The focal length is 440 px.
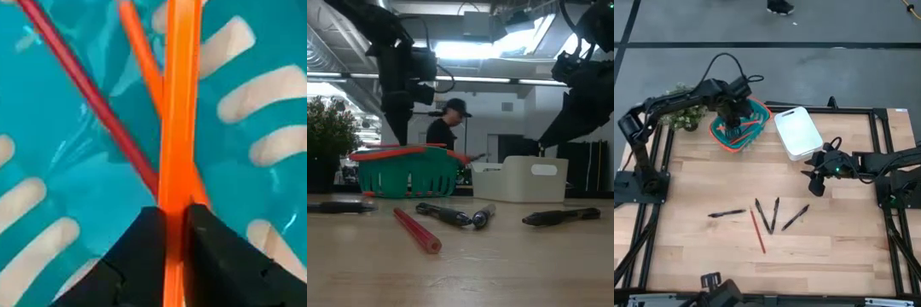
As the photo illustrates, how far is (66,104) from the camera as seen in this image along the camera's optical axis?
20.6cm

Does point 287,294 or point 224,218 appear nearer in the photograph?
point 287,294

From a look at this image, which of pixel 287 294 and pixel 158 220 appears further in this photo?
pixel 158 220

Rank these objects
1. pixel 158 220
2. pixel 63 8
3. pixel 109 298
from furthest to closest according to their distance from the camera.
pixel 63 8, pixel 158 220, pixel 109 298

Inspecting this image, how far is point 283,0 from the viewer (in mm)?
126

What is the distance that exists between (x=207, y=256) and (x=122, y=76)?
0.14 metres

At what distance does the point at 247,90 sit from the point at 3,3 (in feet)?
0.40

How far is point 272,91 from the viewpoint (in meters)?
0.21

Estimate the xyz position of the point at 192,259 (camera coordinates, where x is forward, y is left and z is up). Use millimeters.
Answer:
(88, -8, -21)

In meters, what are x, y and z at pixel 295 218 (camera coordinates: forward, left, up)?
(0.204, -0.066, -0.030)

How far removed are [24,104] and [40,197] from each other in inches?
1.82

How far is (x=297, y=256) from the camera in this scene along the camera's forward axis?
7.88 inches

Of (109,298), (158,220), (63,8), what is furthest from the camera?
(63,8)

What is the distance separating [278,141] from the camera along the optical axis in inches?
8.24

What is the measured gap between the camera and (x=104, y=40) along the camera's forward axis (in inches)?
7.94

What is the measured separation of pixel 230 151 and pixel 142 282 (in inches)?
5.88

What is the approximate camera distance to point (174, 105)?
0.10 m

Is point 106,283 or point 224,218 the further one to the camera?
point 224,218

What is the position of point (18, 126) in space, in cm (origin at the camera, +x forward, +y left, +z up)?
(20.8, 6.6, 1.3)

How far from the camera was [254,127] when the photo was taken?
20.8 cm

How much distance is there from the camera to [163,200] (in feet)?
0.34

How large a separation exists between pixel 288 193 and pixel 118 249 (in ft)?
0.49

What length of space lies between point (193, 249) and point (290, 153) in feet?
0.45
